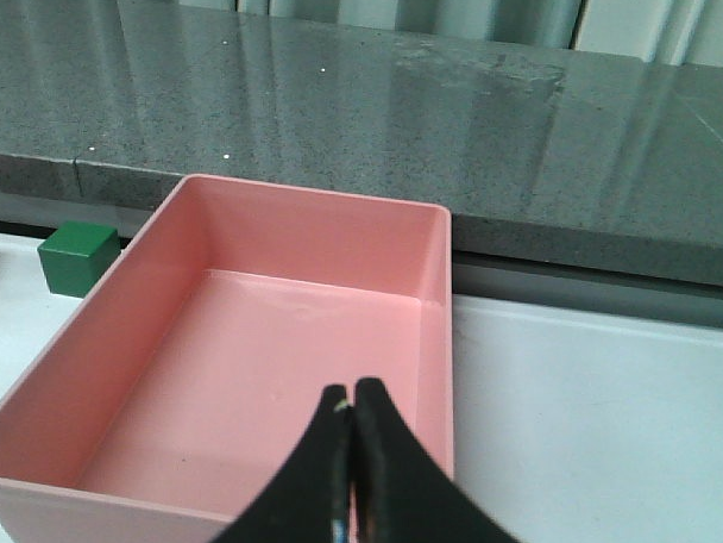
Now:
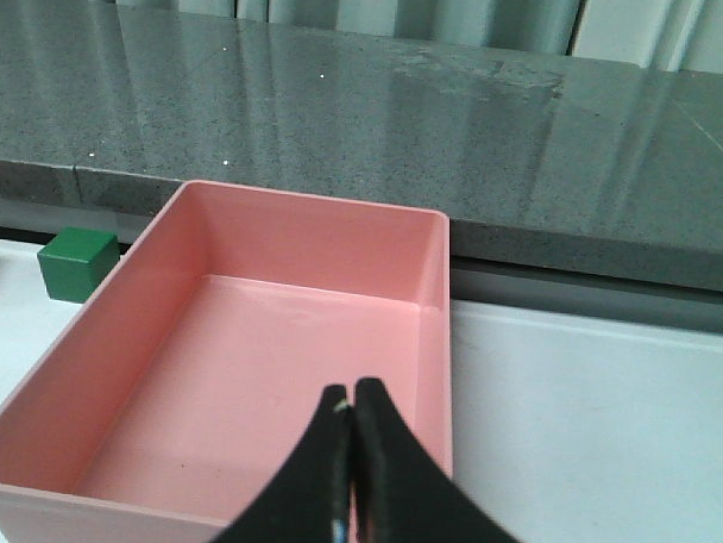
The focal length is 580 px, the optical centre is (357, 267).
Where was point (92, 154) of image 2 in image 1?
[92, 148]
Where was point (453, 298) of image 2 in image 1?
[455, 292]
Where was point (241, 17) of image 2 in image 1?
[242, 10]
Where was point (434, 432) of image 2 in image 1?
[435, 430]
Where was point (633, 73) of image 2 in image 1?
[636, 66]
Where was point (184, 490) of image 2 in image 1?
[186, 484]
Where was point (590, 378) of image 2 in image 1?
[592, 373]
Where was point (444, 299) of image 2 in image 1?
[445, 294]
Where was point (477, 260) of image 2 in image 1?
[478, 254]
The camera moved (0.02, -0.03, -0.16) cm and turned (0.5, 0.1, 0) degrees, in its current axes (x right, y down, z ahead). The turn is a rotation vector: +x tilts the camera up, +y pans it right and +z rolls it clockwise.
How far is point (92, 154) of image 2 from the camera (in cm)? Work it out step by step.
Same point in image 1: (92, 148)
Lens distortion: small
Without the rotation = (92, 148) rotated by (-0.5, -0.1, 0) degrees = (91, 153)
Disparity in x = 91 - 92 = -1 px, too small to triangulate
Estimated depth ≈ 56.3 cm
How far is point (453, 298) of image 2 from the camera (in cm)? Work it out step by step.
Same point in image 1: (455, 292)
Lens distortion: small
Without the rotation = (455, 292) rotated by (-0.5, -0.1, 0) degrees = (454, 297)
Disparity in x = 454 - 453 = 1 px, too small to triangulate
Estimated depth ≈ 58.0 cm
